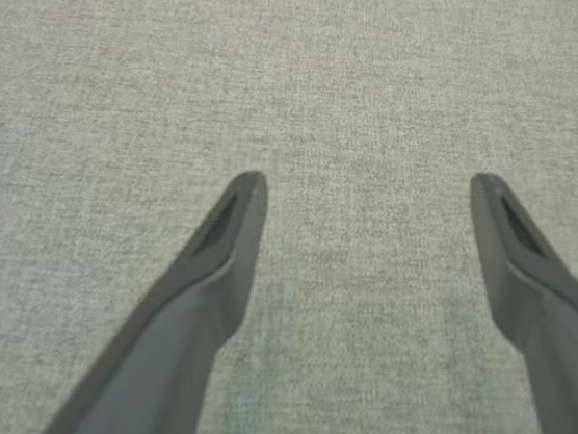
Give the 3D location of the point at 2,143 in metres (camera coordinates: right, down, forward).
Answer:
(-0.084, -0.022, 0.157)

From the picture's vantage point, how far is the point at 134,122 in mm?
161

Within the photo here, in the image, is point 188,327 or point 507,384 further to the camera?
point 507,384

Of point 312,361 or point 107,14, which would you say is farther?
point 107,14

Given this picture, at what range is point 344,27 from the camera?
0.605 feet

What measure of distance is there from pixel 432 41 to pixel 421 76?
21mm

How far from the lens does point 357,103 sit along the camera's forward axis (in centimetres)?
16.4

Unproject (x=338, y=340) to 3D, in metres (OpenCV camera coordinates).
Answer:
(0.013, 0.030, 0.129)

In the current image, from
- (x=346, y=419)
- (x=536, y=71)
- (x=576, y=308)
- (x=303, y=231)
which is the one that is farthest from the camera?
(x=536, y=71)

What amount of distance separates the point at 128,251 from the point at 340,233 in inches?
2.22

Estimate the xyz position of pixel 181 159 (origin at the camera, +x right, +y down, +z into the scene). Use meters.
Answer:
(-0.031, -0.017, 0.153)

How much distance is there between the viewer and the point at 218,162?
0.502 ft

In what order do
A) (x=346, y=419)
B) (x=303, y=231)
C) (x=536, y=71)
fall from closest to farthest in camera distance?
(x=346, y=419), (x=303, y=231), (x=536, y=71)

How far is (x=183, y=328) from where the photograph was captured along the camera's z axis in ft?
0.25

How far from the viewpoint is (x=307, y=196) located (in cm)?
14.7

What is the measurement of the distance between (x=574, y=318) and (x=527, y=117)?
0.11 meters

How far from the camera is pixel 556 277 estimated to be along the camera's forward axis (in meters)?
0.07

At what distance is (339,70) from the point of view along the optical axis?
17.2 centimetres

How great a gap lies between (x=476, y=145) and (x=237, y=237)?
10.0 cm

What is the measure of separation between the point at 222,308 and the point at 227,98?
97mm

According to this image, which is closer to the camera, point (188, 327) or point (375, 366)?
point (188, 327)

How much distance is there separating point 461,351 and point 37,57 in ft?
0.53

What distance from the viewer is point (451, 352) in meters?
0.13
